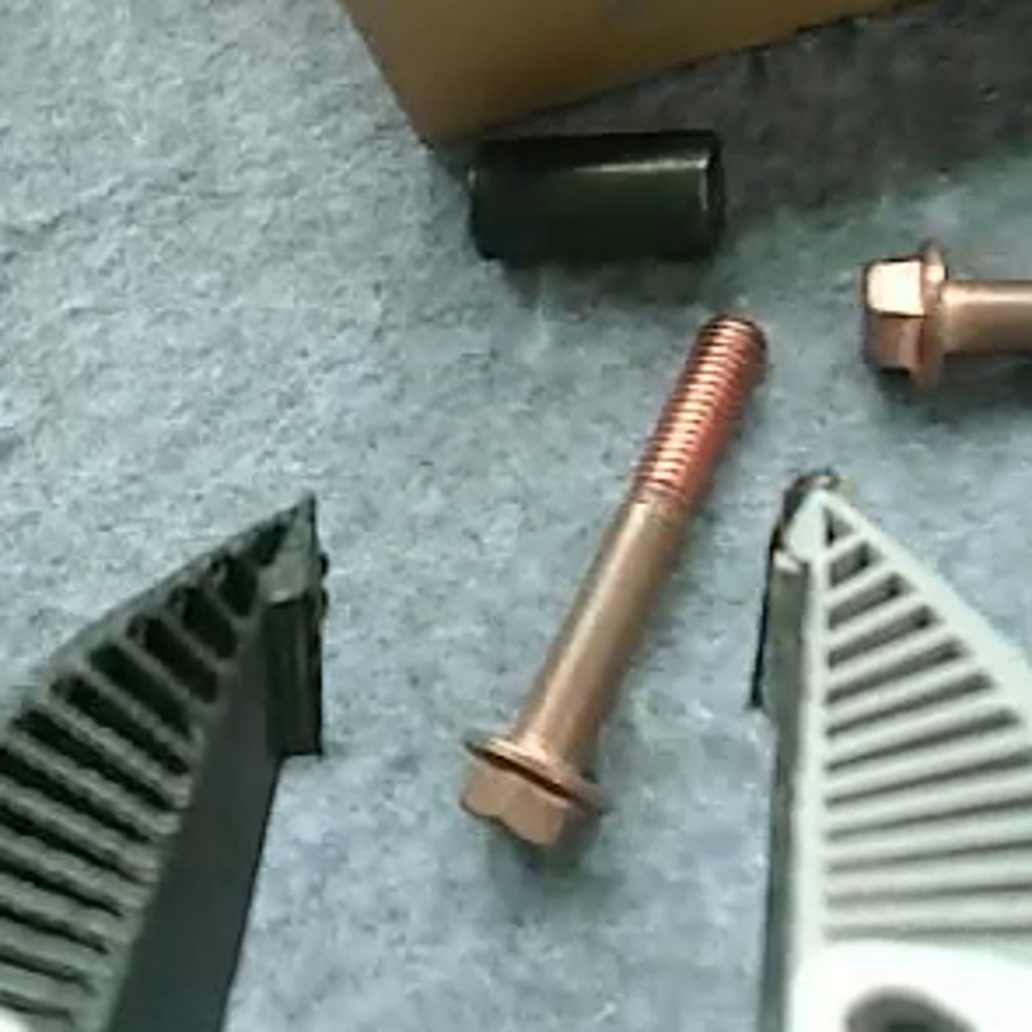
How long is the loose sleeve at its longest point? ~3.6cm
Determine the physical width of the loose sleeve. ~1.8cm
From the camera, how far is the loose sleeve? ~22.0cm
